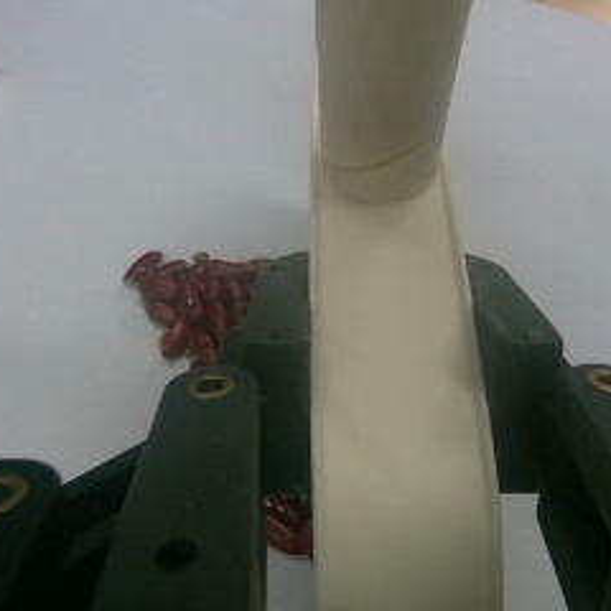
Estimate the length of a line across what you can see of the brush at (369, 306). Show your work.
Actual size ≈ 2.4 cm
Opposite edges: (310, 309), (468, 303)
Size in pixels = √((468 - 310)² + (309 - 303)²) = 158 px
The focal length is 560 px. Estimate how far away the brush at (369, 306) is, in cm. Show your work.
Distance from the camera = focal length · actual size / size in pixels = 560 · 2.4 / 158 = 8.5 cm
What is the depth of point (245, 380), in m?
0.074
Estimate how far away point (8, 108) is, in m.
0.238
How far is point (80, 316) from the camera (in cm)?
18.5
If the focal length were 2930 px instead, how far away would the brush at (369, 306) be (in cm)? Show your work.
Distance from the camera = focal length · actual size / size in pixels = 2930 · 2.4 / 158 = 44.5 cm
